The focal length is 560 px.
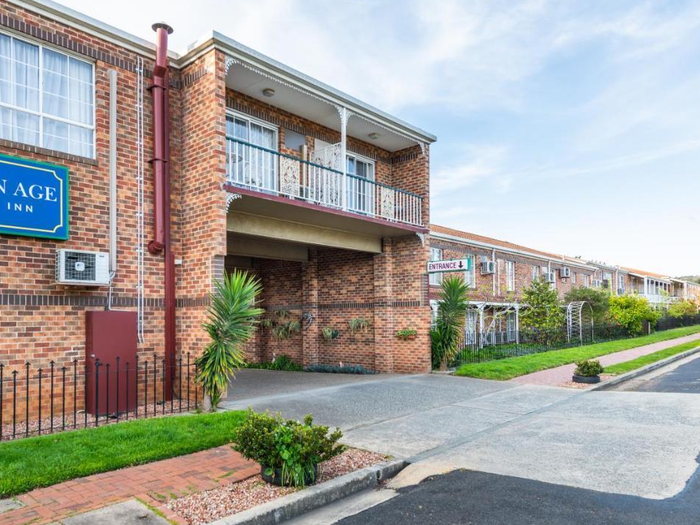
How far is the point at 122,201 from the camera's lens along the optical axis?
30.8ft

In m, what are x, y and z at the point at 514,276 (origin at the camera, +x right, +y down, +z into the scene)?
(8.85, 0.74, 30.86)

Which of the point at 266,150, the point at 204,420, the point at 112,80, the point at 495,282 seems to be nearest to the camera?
the point at 204,420

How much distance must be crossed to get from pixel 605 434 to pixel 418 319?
7191mm

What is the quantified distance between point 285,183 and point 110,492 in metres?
7.85

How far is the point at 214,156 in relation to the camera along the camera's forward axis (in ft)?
32.1

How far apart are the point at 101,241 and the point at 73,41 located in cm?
339

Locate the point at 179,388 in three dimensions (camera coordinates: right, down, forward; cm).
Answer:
(-305, 225, 976)

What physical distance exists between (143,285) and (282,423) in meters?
5.04

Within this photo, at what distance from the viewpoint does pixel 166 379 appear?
979 centimetres

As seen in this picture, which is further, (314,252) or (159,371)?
(314,252)

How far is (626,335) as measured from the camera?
2947 cm

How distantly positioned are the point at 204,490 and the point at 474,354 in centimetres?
1357

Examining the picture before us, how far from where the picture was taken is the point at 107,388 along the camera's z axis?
7933mm

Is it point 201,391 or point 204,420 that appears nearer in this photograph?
point 204,420

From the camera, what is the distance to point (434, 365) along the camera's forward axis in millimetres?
15158

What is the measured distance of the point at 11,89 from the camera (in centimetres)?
828

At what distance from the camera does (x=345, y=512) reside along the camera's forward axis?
16.7 ft

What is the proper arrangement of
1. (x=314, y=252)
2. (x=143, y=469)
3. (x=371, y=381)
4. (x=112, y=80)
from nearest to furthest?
(x=143, y=469), (x=112, y=80), (x=371, y=381), (x=314, y=252)

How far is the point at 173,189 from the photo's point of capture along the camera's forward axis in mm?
10277

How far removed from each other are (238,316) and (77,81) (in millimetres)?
4853

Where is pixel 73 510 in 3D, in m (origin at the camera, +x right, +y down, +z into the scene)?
(-2.36, 2.12, 4.58)
